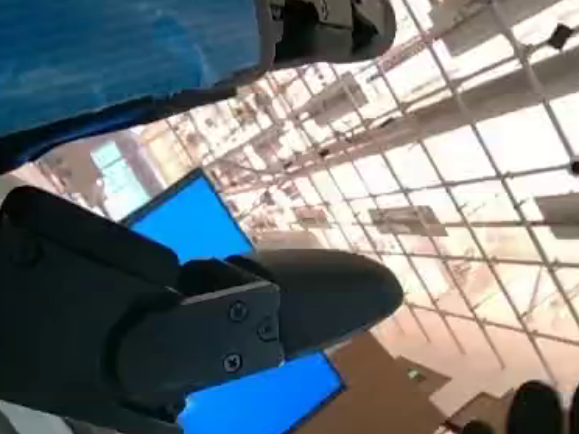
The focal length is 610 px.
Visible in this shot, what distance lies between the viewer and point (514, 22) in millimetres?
2984

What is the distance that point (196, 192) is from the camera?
1183mm

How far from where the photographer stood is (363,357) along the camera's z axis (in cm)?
416.8

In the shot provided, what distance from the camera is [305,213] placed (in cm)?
594.0

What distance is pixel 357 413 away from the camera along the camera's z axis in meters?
3.86

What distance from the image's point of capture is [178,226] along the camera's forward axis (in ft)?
3.81
